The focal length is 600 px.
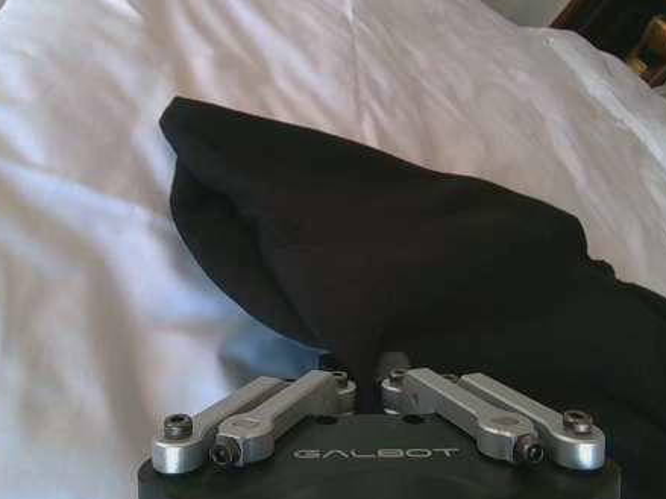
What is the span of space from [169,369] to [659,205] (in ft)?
3.402

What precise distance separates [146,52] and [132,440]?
0.984 feet

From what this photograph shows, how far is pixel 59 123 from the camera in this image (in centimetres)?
33.2

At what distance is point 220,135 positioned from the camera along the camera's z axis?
0.365 m

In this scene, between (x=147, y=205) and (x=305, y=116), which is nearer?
(x=147, y=205)

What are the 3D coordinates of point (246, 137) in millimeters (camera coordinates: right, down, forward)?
(-54, -71, 372)

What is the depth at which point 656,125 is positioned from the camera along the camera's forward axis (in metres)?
1.360

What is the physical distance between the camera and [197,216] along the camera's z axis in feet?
1.072

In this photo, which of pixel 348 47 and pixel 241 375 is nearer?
pixel 241 375

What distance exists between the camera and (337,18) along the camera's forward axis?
2.364ft

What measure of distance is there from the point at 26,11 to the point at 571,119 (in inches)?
34.75

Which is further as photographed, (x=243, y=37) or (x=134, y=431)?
(x=243, y=37)

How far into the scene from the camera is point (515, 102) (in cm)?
94.6

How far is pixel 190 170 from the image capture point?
13.53 inches

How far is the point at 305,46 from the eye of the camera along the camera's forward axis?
0.608m

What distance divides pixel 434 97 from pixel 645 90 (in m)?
1.421

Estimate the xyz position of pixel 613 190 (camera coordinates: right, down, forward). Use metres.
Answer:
(0.434, -0.092, 0.923)

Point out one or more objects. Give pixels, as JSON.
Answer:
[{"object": "T-shirt", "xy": [445, 249]}]
